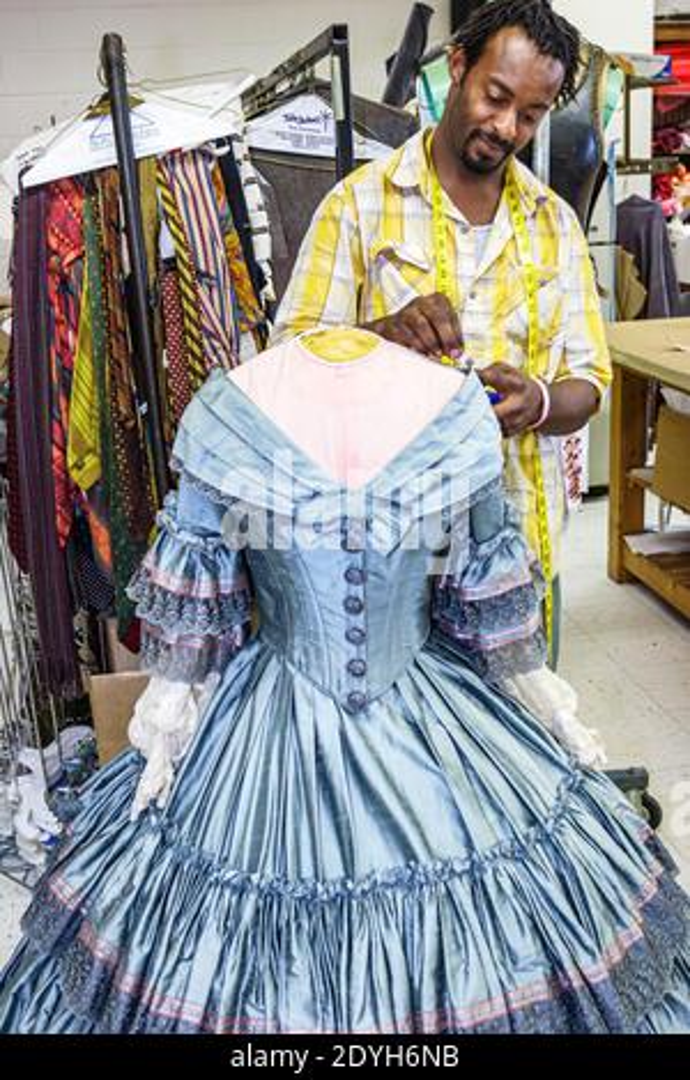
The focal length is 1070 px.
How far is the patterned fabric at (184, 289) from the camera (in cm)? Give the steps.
Edge pixels: (164, 160), (202, 383)
Actual size: about 35.7 cm
Size in pixels = sqrt((202 - 164)^2 + (383 - 160)^2) = 226 px
Depth = focal length * actual size / size in pixels = 1070 * 35.7 / 226 = 169.0 cm
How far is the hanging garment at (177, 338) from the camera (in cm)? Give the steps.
Edge pixels: (163, 270), (177, 425)
Actual size: about 24.8 cm
Size in pixels = sqrt((177 - 163)^2 + (425 - 270)^2) = 156 px
Depth = focal length * actual size / size in pixels = 1070 * 24.8 / 156 = 170.1 cm
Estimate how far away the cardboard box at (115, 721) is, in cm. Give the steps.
Edge pixels: (99, 674), (108, 762)
Actual size: about 15.0 cm
Size in pixels = sqrt((108 - 99)^2 + (762 - 674)^2) = 88 px
Depth = focal length * actual size / size in pixels = 1070 * 15.0 / 88 = 182.4 cm
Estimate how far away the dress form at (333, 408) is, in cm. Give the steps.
Edge pixels: (276, 343), (393, 460)
Actual size: about 18.0 cm
Size in pixels = sqrt((393 - 276)^2 + (460 - 343)^2) = 165 px
Depth = focal length * actual size / size in pixels = 1070 * 18.0 / 165 = 116.7 cm
